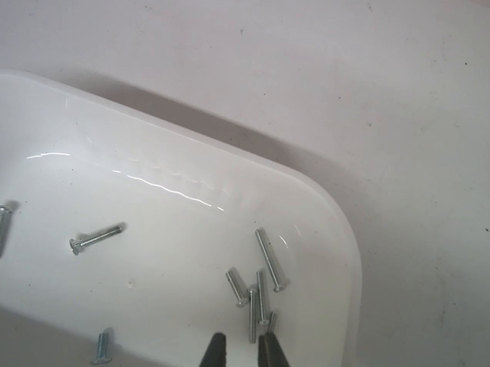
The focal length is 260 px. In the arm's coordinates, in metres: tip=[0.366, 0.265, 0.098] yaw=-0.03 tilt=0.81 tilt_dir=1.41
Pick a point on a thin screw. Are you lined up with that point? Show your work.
Thin screw: pixel (279, 285)
Going straight down, the gripper lands at: (223, 322)
Error right in the image ~ 0.040 m
Error up in the image ~ 0.022 m
Image right, in the arm's axes = (cos(yaw), sin(yaw)) = (cos(-0.03), sin(-0.03)) = (1.000, -0.030)
Image up, in the arm's axes = (-sin(yaw), cos(yaw)) = (0.030, 1.000)
Move = error right * image right + error up * image up = 0.040 * (1.000, -0.030) + 0.022 * (0.030, 1.000) = (0.041, 0.021) m
Target = tip + move = (0.366, 0.265) + (0.041, 0.021) = (0.407, 0.286) m
Length of the move = sqrt(0.041**2 + 0.021**2) = 0.046 m
Lined up (within 0.02 m)? 0.046 >= 0.02, so no
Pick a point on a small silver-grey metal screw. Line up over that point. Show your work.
Small silver-grey metal screw: pixel (3, 210)
Going straight down, the gripper lands at: (223, 322)
Error right in the image ~ -0.152 m
Error up in the image ~ 0.065 m
Image right, in the arm's axes = (cos(yaw), sin(yaw)) = (cos(-0.03), sin(-0.03)) = (1.000, -0.030)
Image up, in the arm's axes = (-sin(yaw), cos(yaw)) = (0.030, 1.000)
Move = error right * image right + error up * image up = -0.152 * (1.000, -0.030) + 0.065 * (0.030, 1.000) = (-0.150, 0.070) m
Target = tip + move = (0.366, 0.265) + (-0.150, 0.070) = (0.216, 0.335) m
Length of the move = sqrt((-0.150)**2 + 0.070**2) = 0.166 m
Lined up to begin with (within 0.02 m)? 0.166 >= 0.02, so no
